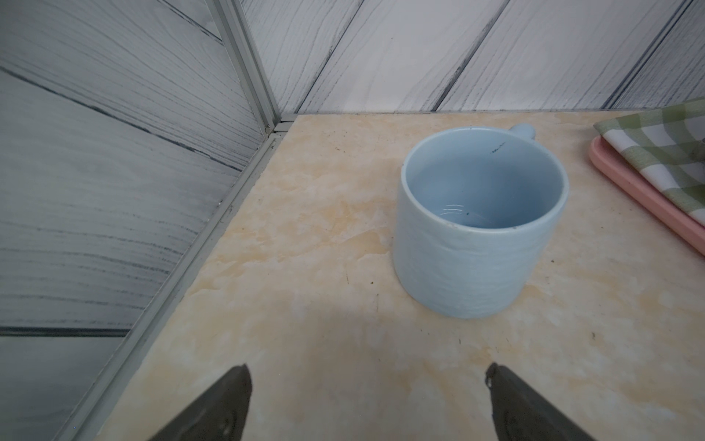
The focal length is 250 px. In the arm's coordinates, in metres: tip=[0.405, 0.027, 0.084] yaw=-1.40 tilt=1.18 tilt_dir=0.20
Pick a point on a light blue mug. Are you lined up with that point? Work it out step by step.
Light blue mug: at (483, 186)
Where the gripper would land, going straight down: (370, 404)
Offset right in the picture ≈ 0.096 m
Offset up in the picture ≈ 0.126 m
Picture right, in the arm's axes = (cos(yaw), sin(yaw)) = (cos(-1.40), sin(-1.40)) = (0.170, -0.985)
Picture up, in the arm's axes = (-sin(yaw), cos(yaw)) = (0.985, 0.170)
Move = offset right × picture right + offset up × picture up = 0.096 × (0.170, -0.985) + 0.126 × (0.985, 0.170) = (0.140, -0.073) m
New position = tip + move = (0.405, 0.027) + (0.140, -0.073) = (0.545, -0.046) m
Length of the move = √(0.140² + (-0.073)²) = 0.158 m
Lined up (within 0.02 m)? 0.158 ≥ 0.02, so no
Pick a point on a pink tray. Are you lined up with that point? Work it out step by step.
Pink tray: at (606, 158)
Where the gripper would land, going straight down: (370, 404)
Offset right in the picture ≈ 0.242 m
Offset up in the picture ≈ 0.186 m
Picture right, in the arm's axes = (cos(yaw), sin(yaw)) = (cos(-1.40), sin(-1.40)) = (0.170, -0.985)
Picture up, in the arm's axes = (-sin(yaw), cos(yaw)) = (0.985, 0.170)
Move = offset right × picture right + offset up × picture up = 0.242 × (0.170, -0.985) + 0.186 × (0.985, 0.170) = (0.224, -0.207) m
New position = tip + move = (0.405, 0.027) + (0.224, -0.207) = (0.629, -0.180) m
Length of the move = √(0.224² + (-0.207)²) = 0.305 m
Lined up (within 0.02 m)? 0.305 ≥ 0.02, so no
